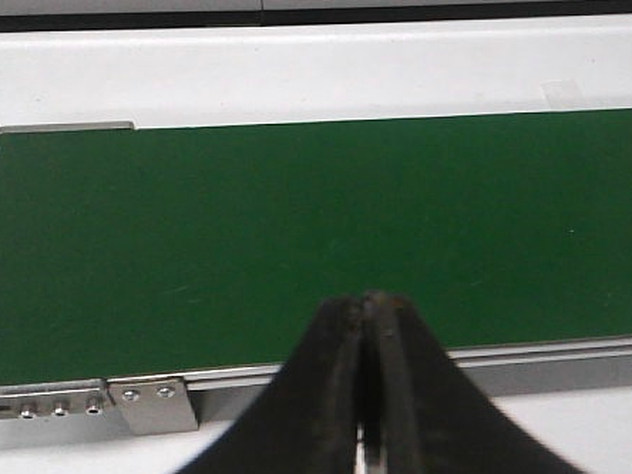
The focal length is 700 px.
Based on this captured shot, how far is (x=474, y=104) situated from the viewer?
1.692ft

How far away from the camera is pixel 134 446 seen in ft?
1.26

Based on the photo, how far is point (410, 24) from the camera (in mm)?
563

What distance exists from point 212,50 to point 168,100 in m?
0.06

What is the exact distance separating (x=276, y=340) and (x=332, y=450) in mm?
274

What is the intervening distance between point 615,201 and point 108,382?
280 millimetres

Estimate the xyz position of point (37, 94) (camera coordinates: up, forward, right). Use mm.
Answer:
(102, 512, -198)

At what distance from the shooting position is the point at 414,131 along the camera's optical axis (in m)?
0.41

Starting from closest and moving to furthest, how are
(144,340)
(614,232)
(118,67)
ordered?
1. (144,340)
2. (614,232)
3. (118,67)

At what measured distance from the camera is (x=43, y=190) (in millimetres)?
387

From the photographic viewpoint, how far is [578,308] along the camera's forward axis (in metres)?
0.35

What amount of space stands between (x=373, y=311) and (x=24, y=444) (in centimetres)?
33.4

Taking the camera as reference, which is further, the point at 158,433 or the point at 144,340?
the point at 158,433

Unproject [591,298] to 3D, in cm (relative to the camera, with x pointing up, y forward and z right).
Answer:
(-3.1, 35.2, 14.0)

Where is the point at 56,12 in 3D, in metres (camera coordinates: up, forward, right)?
(0.172, 0.543, -0.198)

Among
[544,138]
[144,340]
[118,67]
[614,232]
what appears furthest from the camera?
[118,67]

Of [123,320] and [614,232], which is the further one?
[614,232]

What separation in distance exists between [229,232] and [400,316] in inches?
10.95

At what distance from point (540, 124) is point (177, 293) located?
0.23 metres

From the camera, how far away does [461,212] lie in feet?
1.25

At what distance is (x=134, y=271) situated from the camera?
1.182 feet

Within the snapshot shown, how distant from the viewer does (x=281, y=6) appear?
0.55m

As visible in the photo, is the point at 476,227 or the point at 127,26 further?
the point at 127,26
